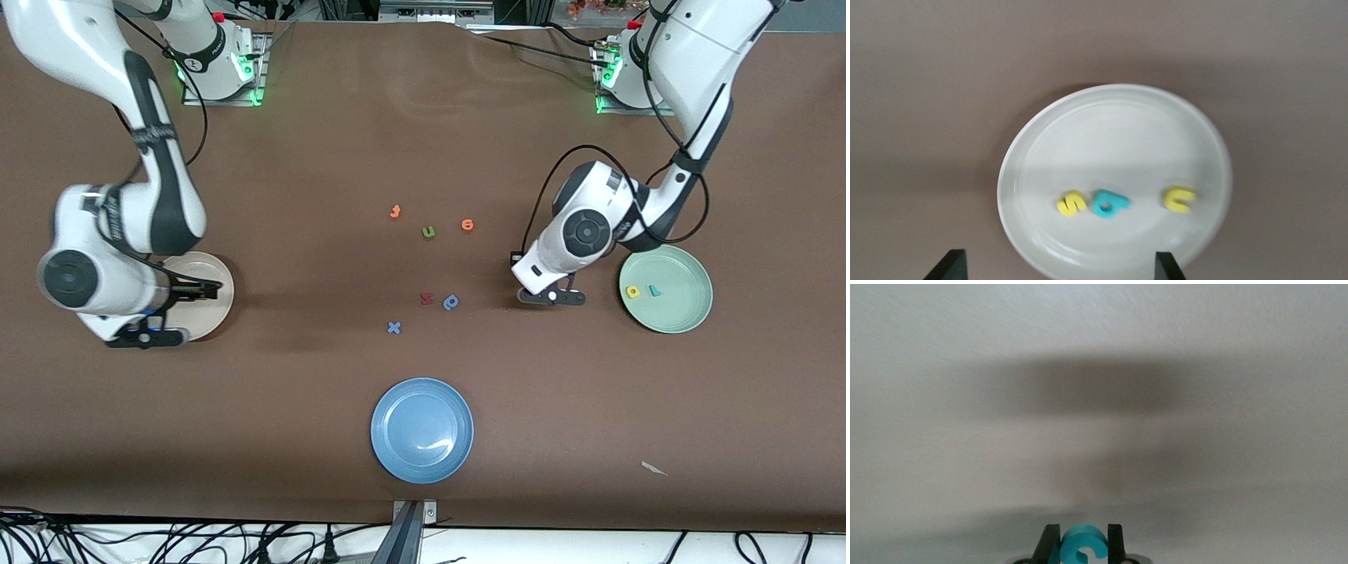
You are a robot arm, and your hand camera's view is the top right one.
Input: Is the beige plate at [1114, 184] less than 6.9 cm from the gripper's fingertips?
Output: no
